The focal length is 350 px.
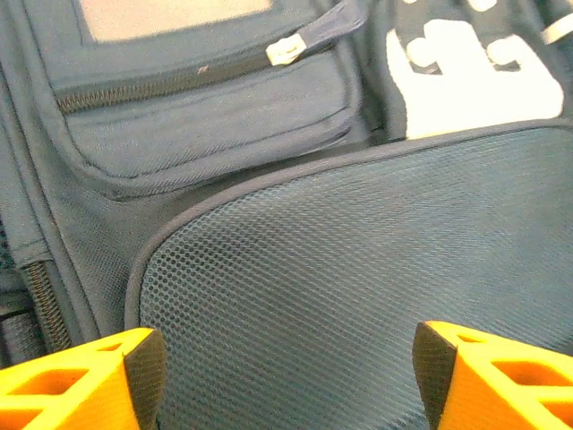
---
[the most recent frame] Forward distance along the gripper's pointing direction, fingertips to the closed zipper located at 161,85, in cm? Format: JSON {"result_cm": 7.3}
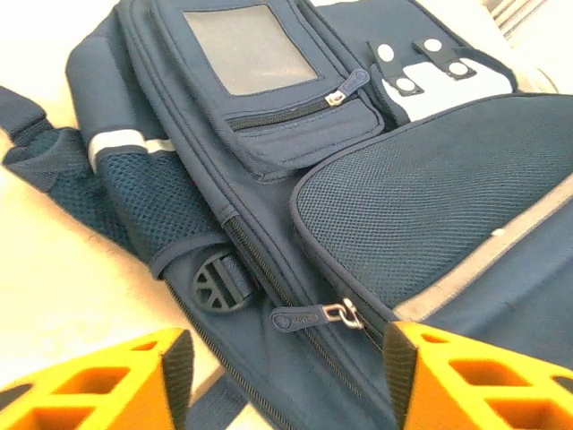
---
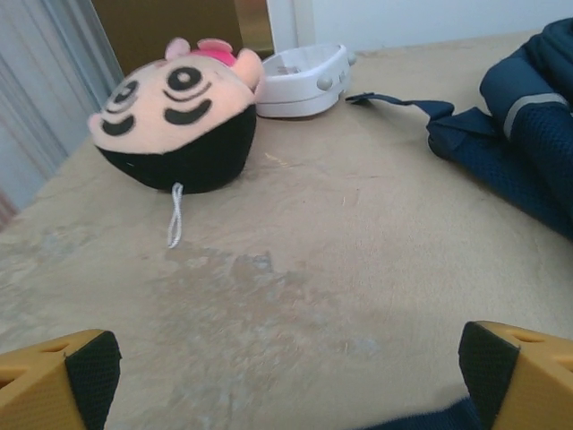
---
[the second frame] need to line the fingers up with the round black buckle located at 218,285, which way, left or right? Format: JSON {"result": "left"}
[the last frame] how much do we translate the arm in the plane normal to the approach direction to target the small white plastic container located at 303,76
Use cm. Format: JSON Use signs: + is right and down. {"right_cm": 1.6, "down_cm": -4.5}
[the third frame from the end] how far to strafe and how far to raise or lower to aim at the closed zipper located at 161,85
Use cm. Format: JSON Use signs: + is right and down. {"right_cm": -4.8, "down_cm": -5.7}
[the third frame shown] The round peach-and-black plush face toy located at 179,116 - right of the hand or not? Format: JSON {"result": false}
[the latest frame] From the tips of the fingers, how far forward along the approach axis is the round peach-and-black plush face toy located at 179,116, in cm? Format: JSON {"result_cm": 15.5}
